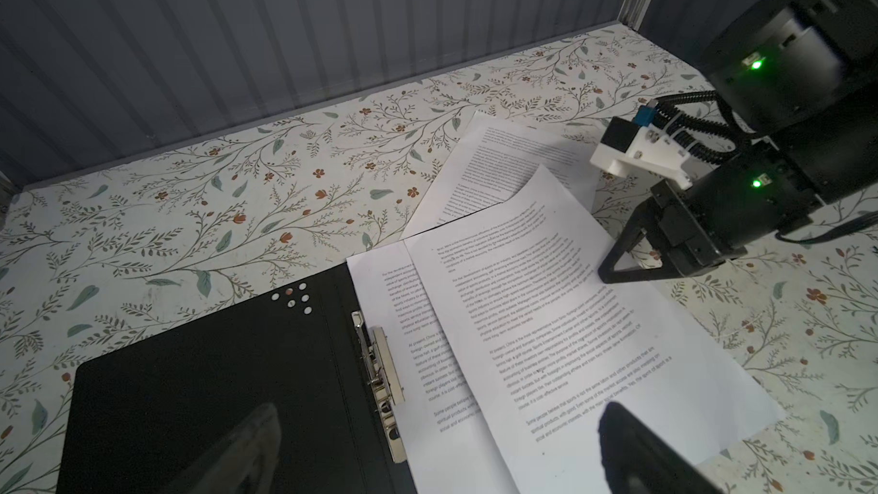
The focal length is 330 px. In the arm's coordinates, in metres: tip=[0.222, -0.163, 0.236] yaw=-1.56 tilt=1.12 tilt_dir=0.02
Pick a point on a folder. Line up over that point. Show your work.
Folder: pixel (200, 398)
Where the gripper would land: (441, 474)
Error right in the picture ≈ -0.226 m
Error up in the picture ≈ 0.058 m
Picture right, in the arm's axes = (cos(yaw), sin(yaw)) = (cos(-1.56), sin(-1.56)) = (0.011, -1.000)
Picture up, in the arm's axes = (-sin(yaw), cos(yaw)) = (1.000, 0.011)
Move = error right × picture right + error up × picture up = -0.226 × (0.011, -1.000) + 0.058 × (1.000, 0.011) = (0.056, 0.227) m
Goal = tip + move = (0.222, -0.163) + (0.056, 0.227) = (0.278, 0.064) m
Length of the move = √(0.056² + 0.227²) = 0.234 m
Lined up already (within 0.02 m)? 0.234 ≥ 0.02, so no
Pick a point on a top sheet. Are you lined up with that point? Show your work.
Top sheet: pixel (551, 322)
Where the gripper would land: (441, 474)
Error right in the picture ≈ 0.118 m
Error up in the picture ≈ 0.123 m
Picture right, in the arm's axes = (cos(yaw), sin(yaw)) = (cos(-1.56), sin(-1.56)) = (0.011, -1.000)
Picture up, in the arm's axes = (-sin(yaw), cos(yaw)) = (1.000, 0.011)
Move = error right × picture right + error up × picture up = 0.118 × (0.011, -1.000) + 0.123 × (1.000, 0.011) = (0.124, -0.117) m
Goal = tip + move = (0.222, -0.163) + (0.124, -0.117) = (0.346, -0.280) m
Length of the move = √(0.124² + (-0.117)²) = 0.170 m
Lined up (within 0.02 m)? 0.170 ≥ 0.02, so no
